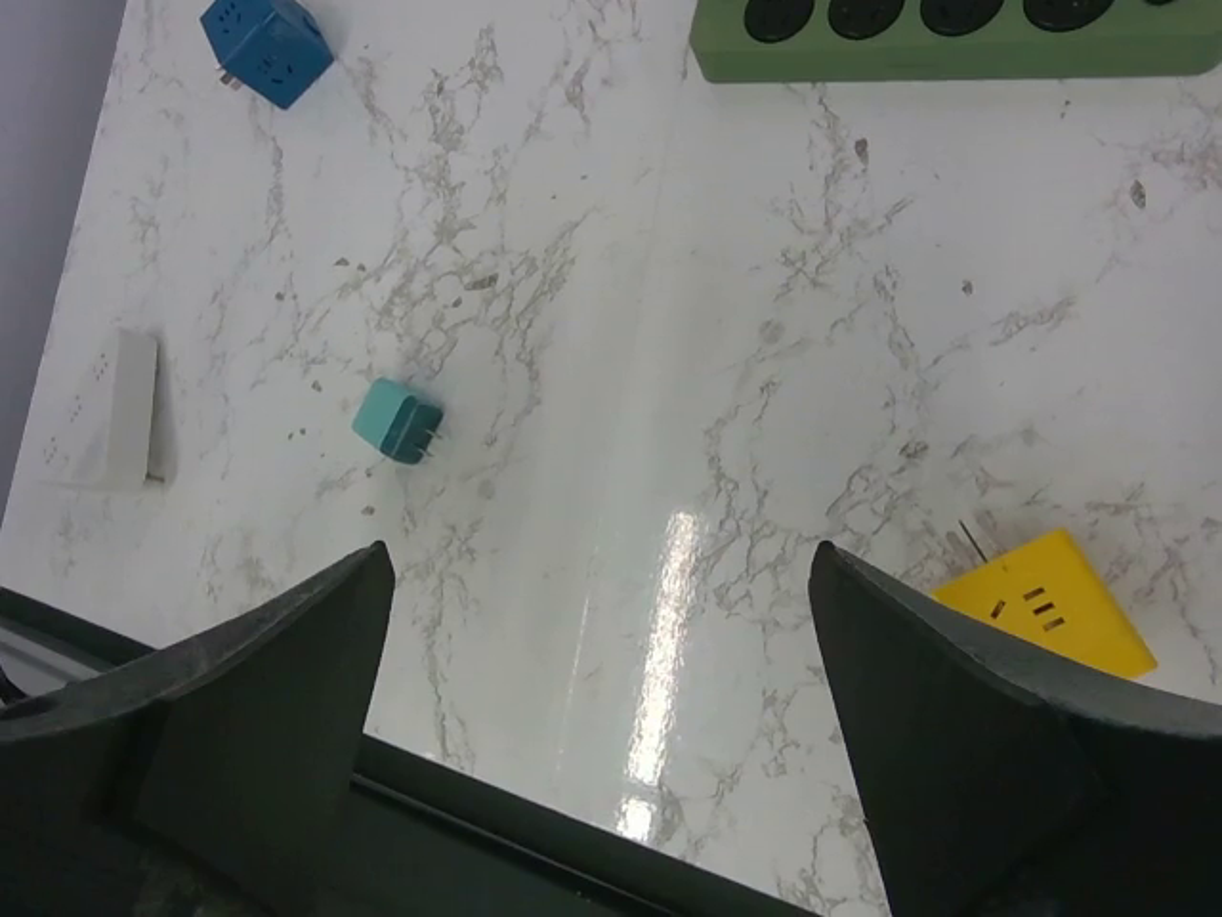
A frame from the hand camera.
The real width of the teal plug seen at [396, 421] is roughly 1.9 inches.
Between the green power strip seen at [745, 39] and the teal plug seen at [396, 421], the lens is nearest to the green power strip.
